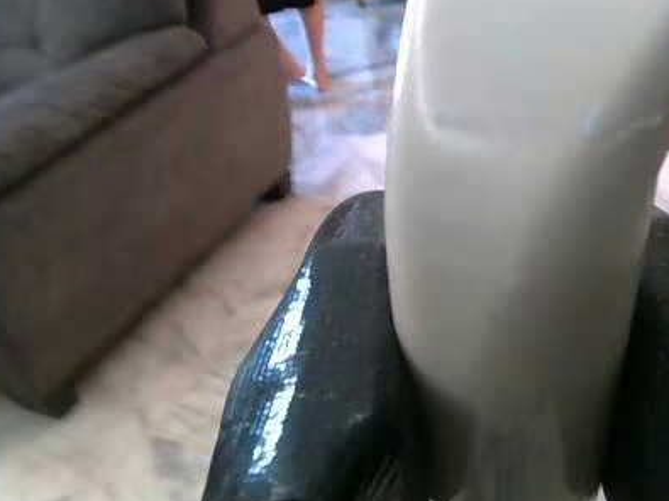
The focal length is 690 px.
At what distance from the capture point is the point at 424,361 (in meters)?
0.061

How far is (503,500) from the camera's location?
0.067 metres

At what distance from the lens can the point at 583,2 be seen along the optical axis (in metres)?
0.069

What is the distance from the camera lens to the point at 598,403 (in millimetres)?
62

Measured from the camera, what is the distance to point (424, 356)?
6.0cm

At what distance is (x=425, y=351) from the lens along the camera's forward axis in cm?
6.0

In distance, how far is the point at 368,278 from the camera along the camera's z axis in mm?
65

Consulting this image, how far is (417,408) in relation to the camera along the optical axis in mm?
63

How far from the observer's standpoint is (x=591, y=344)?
0.057 meters

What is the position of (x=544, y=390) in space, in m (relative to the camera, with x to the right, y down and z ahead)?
(0.018, 0.012, 0.059)
